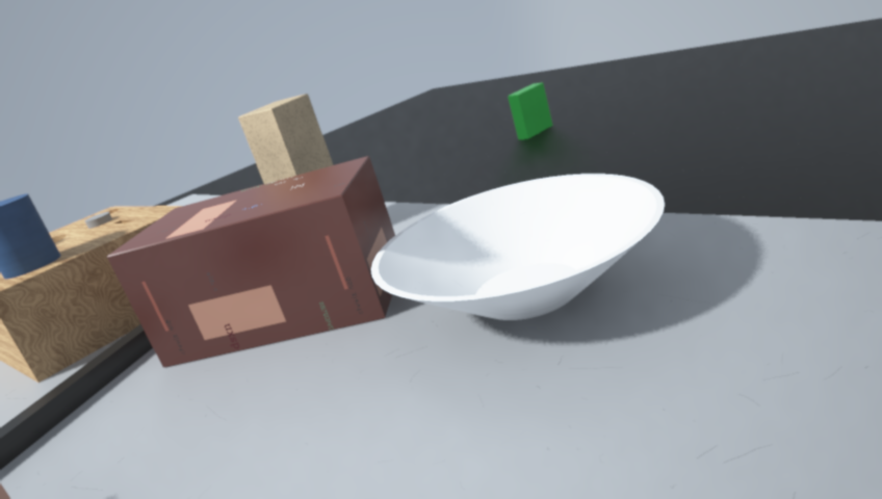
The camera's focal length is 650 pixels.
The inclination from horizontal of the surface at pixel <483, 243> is 39°.
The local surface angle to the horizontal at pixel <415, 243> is 40°.
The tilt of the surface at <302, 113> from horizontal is 90°.
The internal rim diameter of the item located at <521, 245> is 6 inches.
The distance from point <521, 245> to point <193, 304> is 9 inches.
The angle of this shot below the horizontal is 20°.
